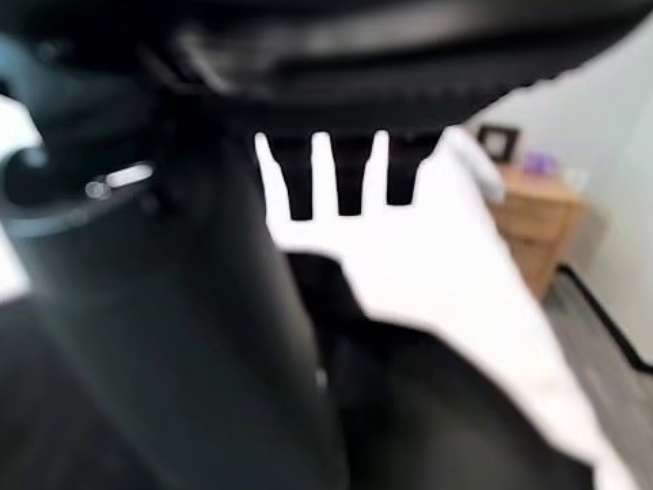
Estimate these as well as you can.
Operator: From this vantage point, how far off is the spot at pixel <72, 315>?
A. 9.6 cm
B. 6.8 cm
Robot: B
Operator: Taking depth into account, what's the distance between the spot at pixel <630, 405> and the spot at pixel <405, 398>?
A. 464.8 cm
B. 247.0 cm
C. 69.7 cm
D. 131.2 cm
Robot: D
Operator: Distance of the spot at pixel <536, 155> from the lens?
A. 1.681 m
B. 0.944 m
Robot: A
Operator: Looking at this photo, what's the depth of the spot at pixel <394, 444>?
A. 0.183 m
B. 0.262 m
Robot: A
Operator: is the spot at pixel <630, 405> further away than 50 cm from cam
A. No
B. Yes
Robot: B
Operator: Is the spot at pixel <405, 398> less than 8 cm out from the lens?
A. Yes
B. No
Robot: B
